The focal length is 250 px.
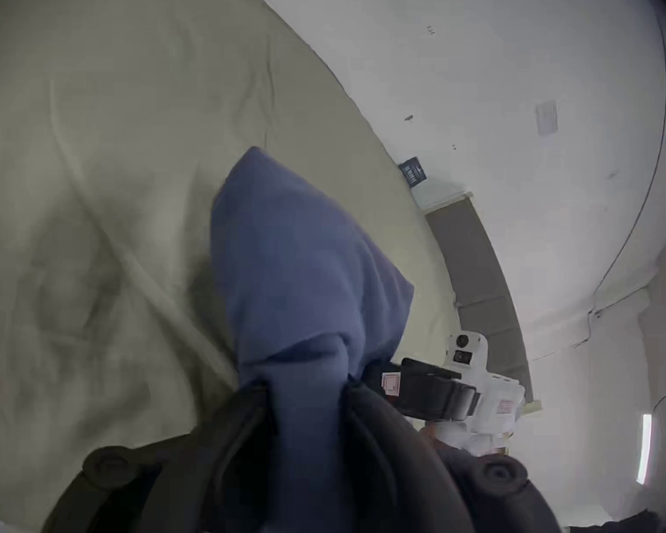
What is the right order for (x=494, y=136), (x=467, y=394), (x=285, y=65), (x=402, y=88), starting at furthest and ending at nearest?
(x=494, y=136) → (x=402, y=88) → (x=285, y=65) → (x=467, y=394)

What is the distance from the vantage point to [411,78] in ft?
2.73

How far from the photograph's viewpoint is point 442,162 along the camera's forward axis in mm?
1206

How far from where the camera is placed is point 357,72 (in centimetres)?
82.0

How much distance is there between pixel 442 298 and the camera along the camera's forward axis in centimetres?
85.1

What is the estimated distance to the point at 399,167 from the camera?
1241 millimetres

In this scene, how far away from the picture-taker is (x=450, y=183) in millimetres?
1323

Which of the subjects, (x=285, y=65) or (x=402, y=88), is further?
(x=402, y=88)

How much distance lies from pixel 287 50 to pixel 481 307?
1.17m

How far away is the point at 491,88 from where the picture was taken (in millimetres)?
812

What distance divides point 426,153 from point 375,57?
56.9 centimetres

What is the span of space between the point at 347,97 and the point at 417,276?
0.74 metres

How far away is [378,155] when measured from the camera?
0.79 metres

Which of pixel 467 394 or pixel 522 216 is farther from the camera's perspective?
pixel 522 216

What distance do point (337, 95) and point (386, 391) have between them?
30.44 inches

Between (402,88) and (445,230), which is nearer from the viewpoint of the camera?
(402,88)

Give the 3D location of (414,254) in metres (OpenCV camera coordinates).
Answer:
(0.219, -0.033, 0.647)

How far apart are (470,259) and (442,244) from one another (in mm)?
179

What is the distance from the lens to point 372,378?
0.683 feet

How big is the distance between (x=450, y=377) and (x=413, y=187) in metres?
1.32

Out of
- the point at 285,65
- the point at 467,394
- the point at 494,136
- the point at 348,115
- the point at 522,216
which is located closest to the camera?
the point at 467,394

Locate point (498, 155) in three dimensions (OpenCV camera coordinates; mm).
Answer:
(954, -624, 1127)

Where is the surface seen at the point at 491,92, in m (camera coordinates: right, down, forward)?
(0.774, -0.813, 0.832)
